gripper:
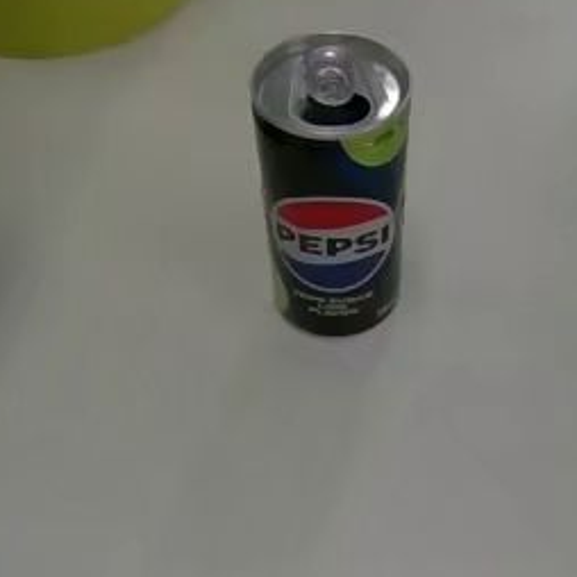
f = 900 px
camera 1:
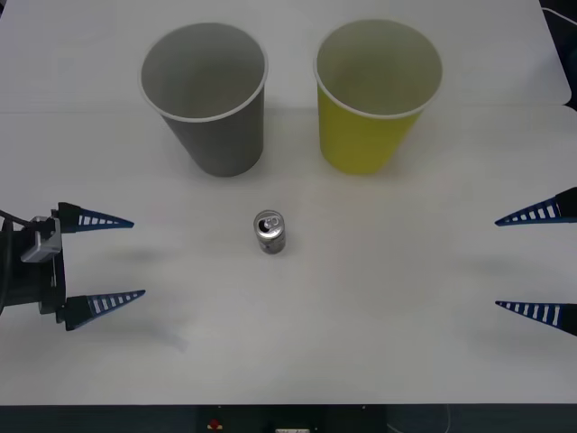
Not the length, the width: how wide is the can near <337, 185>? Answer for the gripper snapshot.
around 4.8 centimetres
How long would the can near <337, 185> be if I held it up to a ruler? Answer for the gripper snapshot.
around 11.3 centimetres
